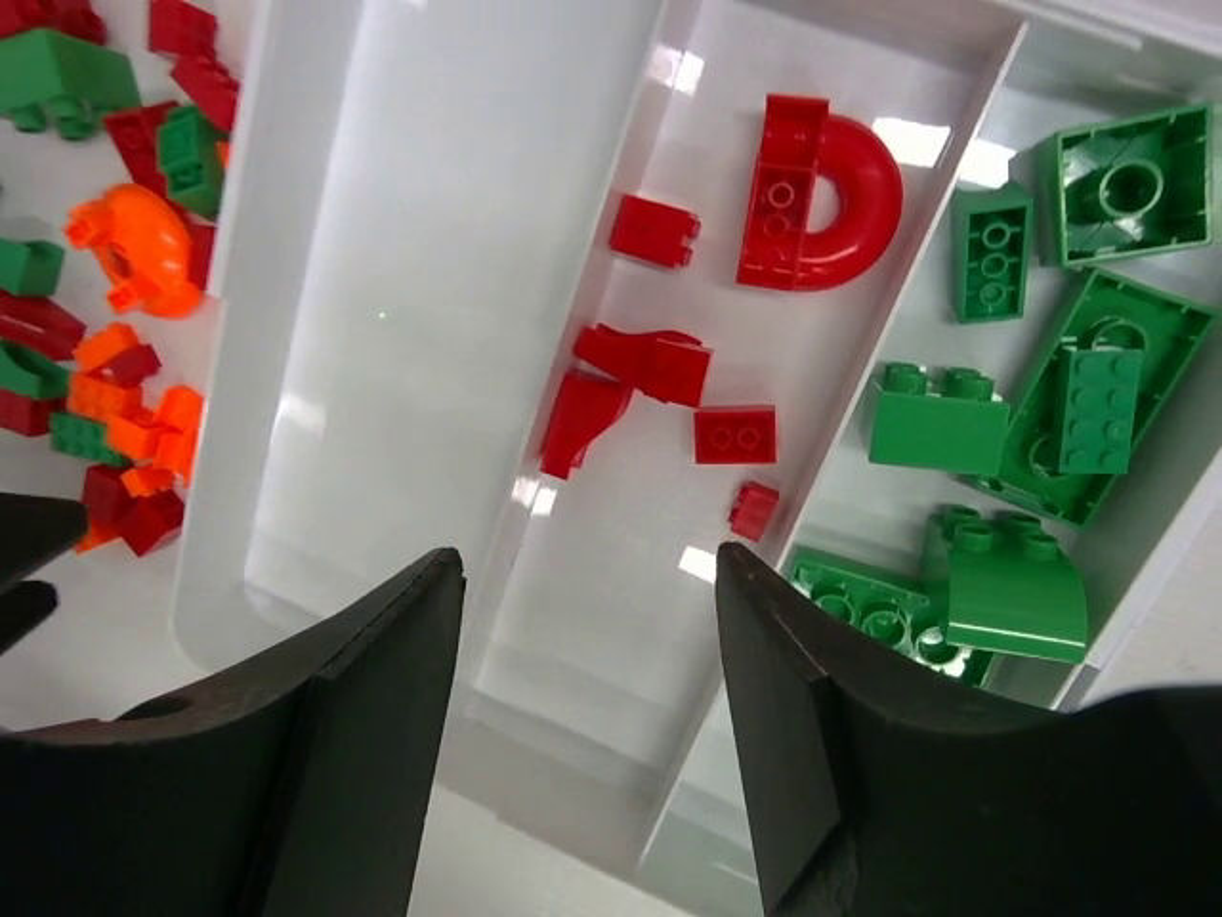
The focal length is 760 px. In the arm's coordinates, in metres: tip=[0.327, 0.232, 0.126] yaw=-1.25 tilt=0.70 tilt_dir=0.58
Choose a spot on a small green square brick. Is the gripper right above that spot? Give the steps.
Small green square brick: at (1100, 381)
Spot straight below the gripper: (663, 465)
Offset right in the picture ≈ 0.114 m
Offset up in the picture ≈ 0.030 m
Picture right, in the arm's axes = (cos(yaw), sin(yaw)) = (cos(-1.25), sin(-1.25)) = (0.315, -0.949)
Picture up, in the arm's axes = (-sin(yaw), cos(yaw)) = (0.949, 0.315)
Move = offset right * picture right + offset up * picture up = 0.114 * (0.315, -0.949) + 0.030 * (0.949, 0.315) = (0.064, -0.099) m
Goal = tip + move = (0.327, 0.232) + (0.064, -0.099) = (0.391, 0.133) m
Distance to move = sqrt(0.064^2 + (-0.099)^2) = 0.118 m
Lined up (within 0.02 m)? 0.118 >= 0.02, so no
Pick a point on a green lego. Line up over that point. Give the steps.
Green lego: at (990, 220)
Spot straight below the gripper: (663, 465)
Offset right in the picture ≈ 0.086 m
Offset up in the picture ≈ 0.069 m
Picture right, in the arm's axes = (cos(yaw), sin(yaw)) = (cos(-1.25), sin(-1.25)) = (0.315, -0.949)
Picture up, in the arm's axes = (-sin(yaw), cos(yaw)) = (0.949, 0.315)
Move = offset right * picture right + offset up * picture up = 0.086 * (0.315, -0.949) + 0.069 * (0.949, 0.315) = (0.093, -0.060) m
Goal = tip + move = (0.327, 0.232) + (0.093, -0.060) = (0.420, 0.172) m
Distance to move = sqrt(0.093^2 + (-0.060)^2) = 0.111 m
Lined up before moving (within 0.02 m)? 0.111 >= 0.02, so no
